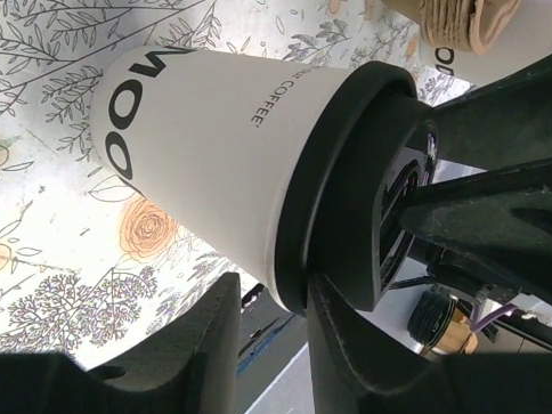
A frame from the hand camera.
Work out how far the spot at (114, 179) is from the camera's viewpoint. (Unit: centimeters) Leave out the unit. 22.6
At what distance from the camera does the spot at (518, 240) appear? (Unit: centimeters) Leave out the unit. 15.2
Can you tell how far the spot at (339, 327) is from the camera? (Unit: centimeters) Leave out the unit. 9.6
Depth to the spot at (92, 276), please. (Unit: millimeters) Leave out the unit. 236
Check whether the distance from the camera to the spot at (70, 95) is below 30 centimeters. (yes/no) yes
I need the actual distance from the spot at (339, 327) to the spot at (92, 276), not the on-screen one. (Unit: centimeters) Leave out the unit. 17.2
